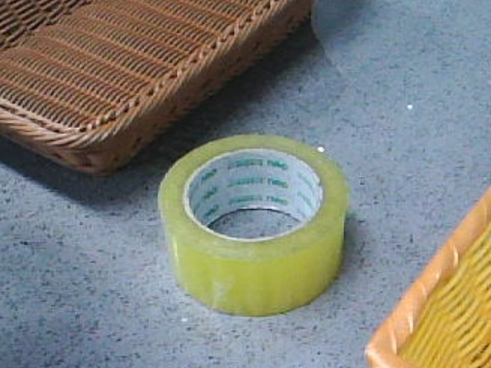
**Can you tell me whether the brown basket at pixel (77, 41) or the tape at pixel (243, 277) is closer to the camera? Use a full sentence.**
Of the two, the brown basket at pixel (77, 41) and the tape at pixel (243, 277), the one nearest the camera is the tape.

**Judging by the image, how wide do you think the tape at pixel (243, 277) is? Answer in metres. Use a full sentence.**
To grasp the tape at pixel (243, 277), the gripper must open about 0.101 metres.

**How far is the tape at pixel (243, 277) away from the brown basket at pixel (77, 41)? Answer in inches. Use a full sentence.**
Between the tape at pixel (243, 277) and the brown basket at pixel (77, 41), the distance is 12.7 inches.

